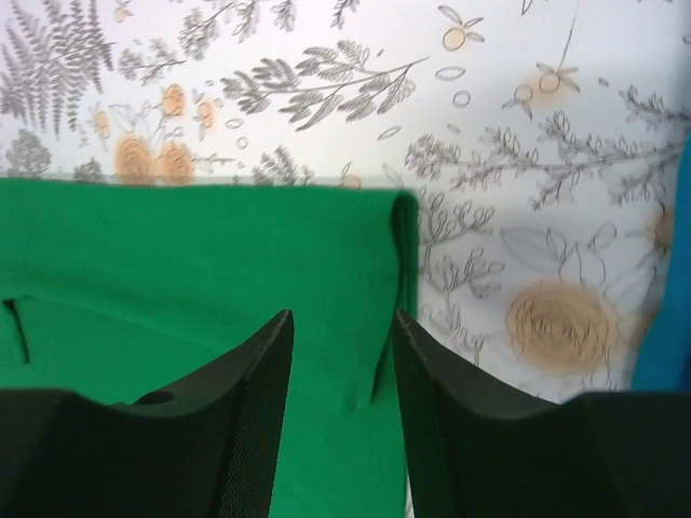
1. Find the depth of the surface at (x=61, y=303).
352 millimeters
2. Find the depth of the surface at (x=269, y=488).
104 millimeters
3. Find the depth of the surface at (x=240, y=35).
212 millimeters
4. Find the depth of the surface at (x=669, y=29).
132 millimeters
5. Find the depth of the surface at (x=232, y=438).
70 millimeters
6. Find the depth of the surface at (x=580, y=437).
35 millimeters
